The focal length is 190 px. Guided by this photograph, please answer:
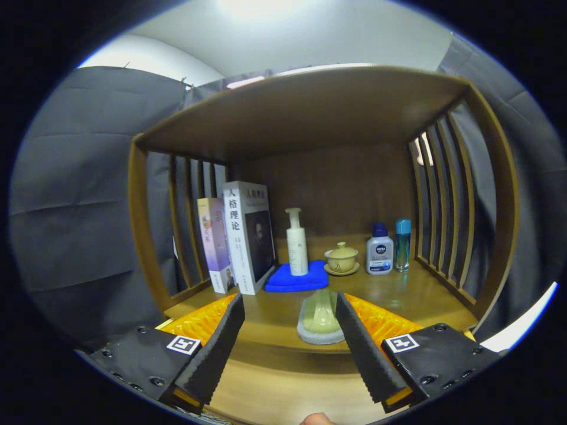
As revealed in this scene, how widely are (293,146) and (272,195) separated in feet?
0.568

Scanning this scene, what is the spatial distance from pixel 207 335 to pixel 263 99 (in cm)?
29.8

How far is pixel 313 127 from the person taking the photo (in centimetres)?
34.6

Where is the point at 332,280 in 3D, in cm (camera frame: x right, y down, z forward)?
(11.2, 17.7, 40.8)

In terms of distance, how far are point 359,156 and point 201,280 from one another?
1.812 feet

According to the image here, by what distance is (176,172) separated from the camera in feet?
1.258

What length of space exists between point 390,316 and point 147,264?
365 millimetres

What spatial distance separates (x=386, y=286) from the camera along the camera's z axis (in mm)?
329

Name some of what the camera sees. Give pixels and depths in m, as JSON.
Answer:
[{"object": "folded blue cloth", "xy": [296, 281], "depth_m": 0.385}, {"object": "blue cap", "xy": [380, 230], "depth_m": 0.389}, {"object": "white pump bottle", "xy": [297, 245], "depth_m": 0.437}, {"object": "slim blue bottle", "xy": [403, 245], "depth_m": 0.377}, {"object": "lidded tea bowl", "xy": [341, 258], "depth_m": 0.410}]

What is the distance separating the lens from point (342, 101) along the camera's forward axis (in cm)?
23.9

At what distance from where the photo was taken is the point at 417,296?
25.7 centimetres

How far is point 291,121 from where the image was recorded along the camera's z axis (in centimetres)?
31.3

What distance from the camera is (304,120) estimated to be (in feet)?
1.015

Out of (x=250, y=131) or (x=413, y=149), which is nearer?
(x=250, y=131)

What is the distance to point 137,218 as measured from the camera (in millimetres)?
267

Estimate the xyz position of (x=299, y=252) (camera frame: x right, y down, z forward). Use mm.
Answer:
(36, 107, 436)

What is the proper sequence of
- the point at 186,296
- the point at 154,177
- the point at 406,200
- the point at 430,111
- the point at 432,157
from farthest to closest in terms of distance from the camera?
the point at 154,177 > the point at 406,200 > the point at 186,296 > the point at 432,157 > the point at 430,111
